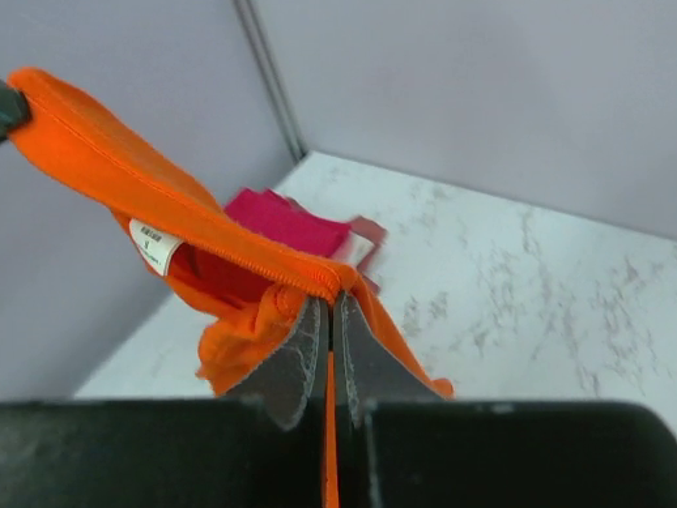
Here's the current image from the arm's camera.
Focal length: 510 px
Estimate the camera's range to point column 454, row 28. Around 0.693 meters.
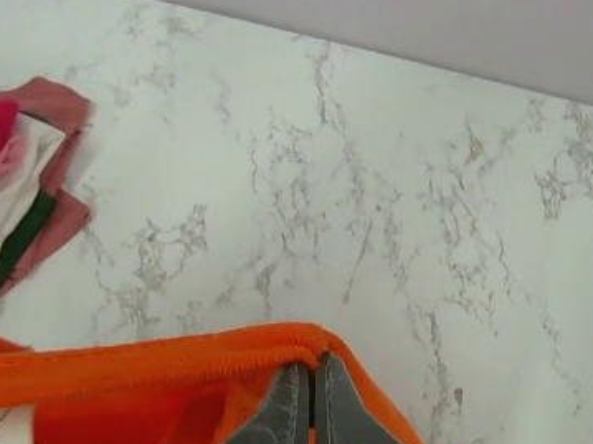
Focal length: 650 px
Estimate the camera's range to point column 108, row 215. Around 0.598 meters.
